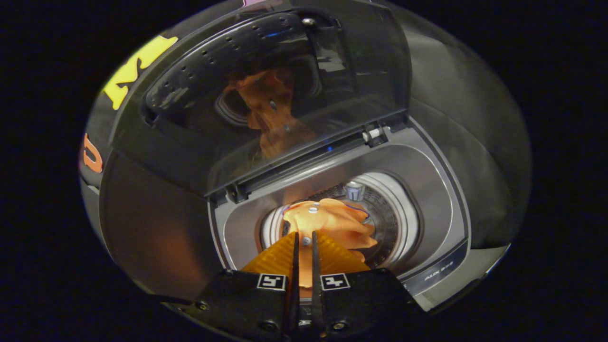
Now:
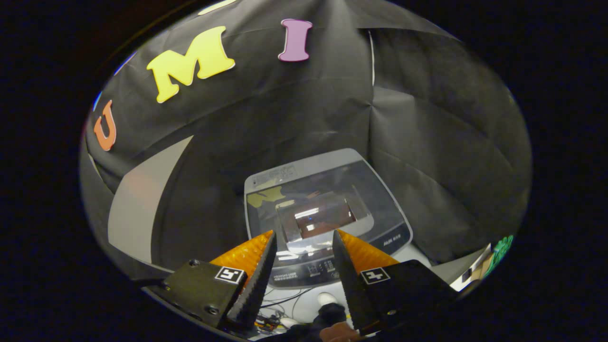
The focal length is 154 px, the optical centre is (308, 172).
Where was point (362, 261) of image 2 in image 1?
on the gripper
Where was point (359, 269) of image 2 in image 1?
on the gripper
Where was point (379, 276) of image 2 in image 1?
on the gripper
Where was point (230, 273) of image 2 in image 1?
on the gripper
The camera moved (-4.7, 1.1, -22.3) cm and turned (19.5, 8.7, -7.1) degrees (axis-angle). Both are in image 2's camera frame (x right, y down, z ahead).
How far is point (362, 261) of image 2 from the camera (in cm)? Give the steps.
Same point in image 1: it moves with the camera, so can't triangulate
Depth ≈ 8.2 cm
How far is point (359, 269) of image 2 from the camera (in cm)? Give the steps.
Same point in image 1: it moves with the camera, so can't triangulate
Depth ≈ 7.5 cm
